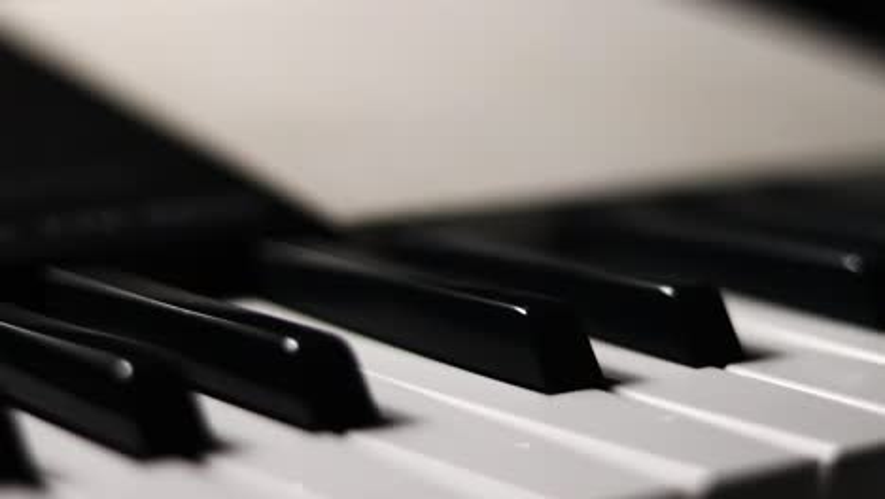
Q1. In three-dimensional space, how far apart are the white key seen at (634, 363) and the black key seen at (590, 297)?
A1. 2.0 cm

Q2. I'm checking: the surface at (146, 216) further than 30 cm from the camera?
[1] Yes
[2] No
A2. [1] Yes

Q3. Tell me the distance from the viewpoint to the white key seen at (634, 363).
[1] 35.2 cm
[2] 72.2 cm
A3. [1] 35.2 cm

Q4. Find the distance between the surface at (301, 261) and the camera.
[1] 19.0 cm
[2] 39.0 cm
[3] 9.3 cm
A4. [2] 39.0 cm

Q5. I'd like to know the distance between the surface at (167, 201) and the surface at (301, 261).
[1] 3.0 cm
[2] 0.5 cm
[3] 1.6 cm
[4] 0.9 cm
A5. [1] 3.0 cm

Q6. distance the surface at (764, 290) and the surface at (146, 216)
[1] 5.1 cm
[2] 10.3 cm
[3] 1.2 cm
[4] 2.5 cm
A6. [2] 10.3 cm

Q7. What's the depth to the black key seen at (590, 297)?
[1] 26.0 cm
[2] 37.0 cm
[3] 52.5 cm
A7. [2] 37.0 cm

